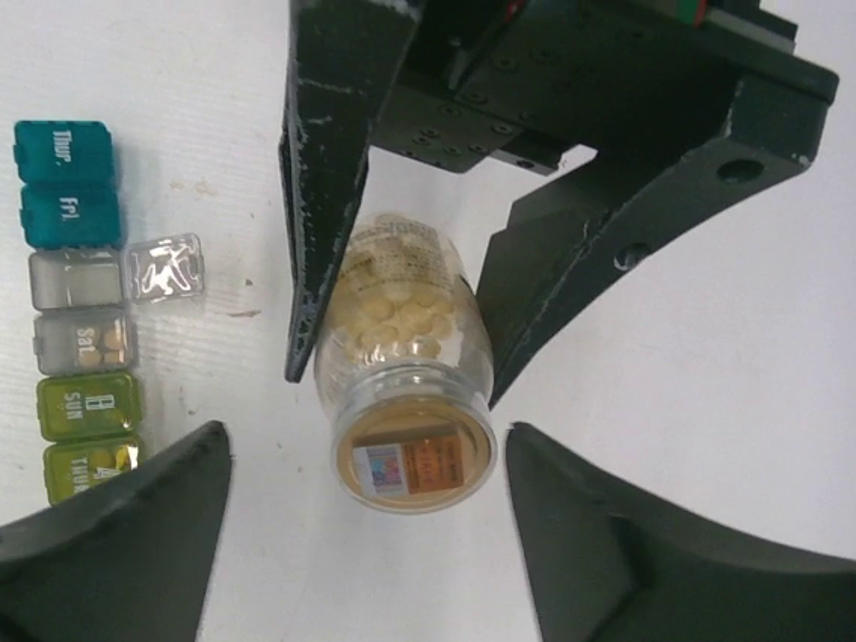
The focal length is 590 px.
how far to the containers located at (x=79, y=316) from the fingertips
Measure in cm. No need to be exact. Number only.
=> 18
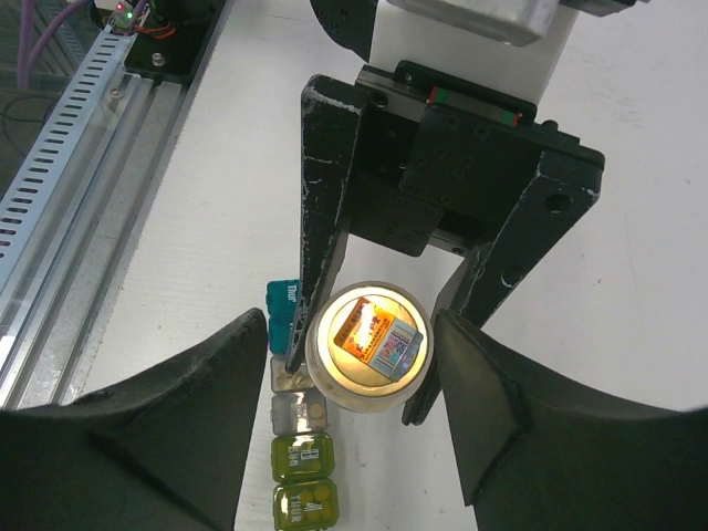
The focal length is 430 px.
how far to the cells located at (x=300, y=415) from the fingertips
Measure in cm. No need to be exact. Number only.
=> 18
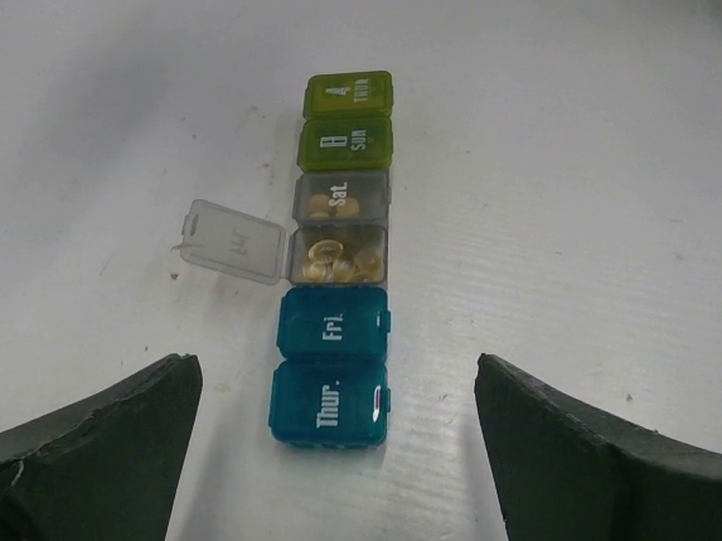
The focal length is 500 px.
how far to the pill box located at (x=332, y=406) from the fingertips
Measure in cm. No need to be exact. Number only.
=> 2
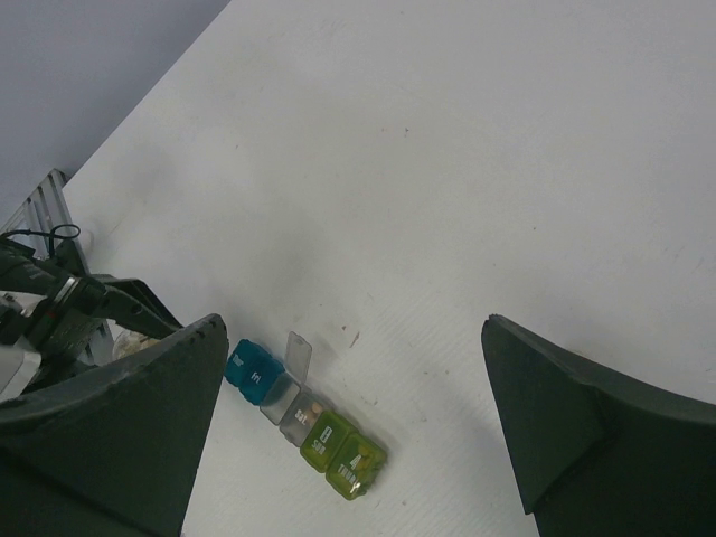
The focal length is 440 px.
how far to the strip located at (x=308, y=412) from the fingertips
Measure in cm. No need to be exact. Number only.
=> 22
